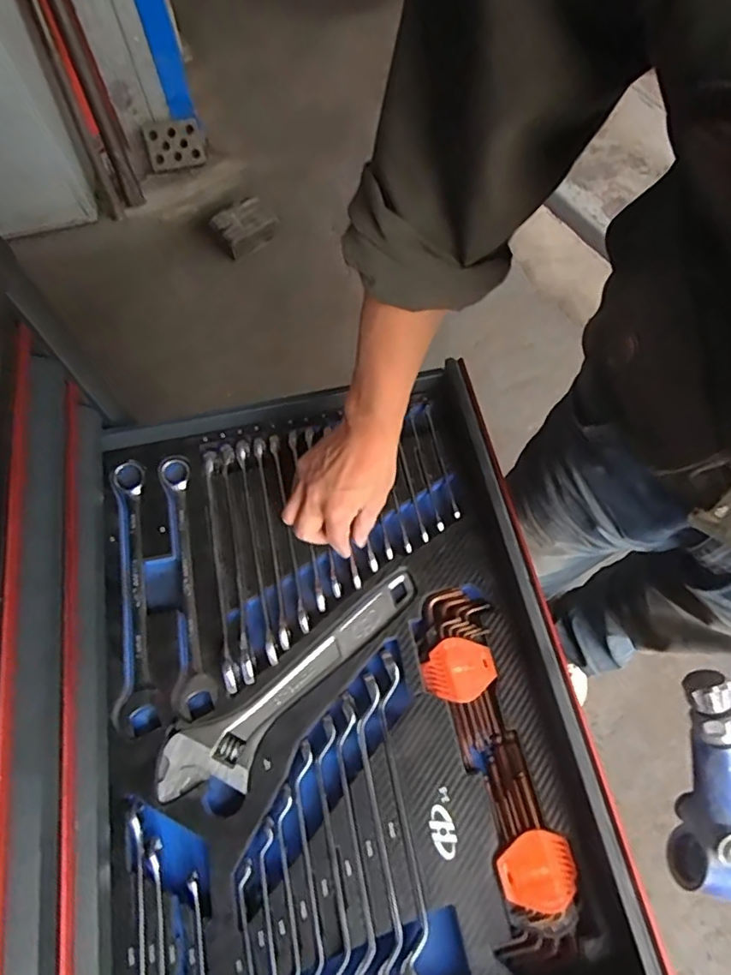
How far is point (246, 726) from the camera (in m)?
0.53
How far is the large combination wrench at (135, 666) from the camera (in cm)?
58.0
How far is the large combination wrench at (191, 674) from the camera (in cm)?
58.3
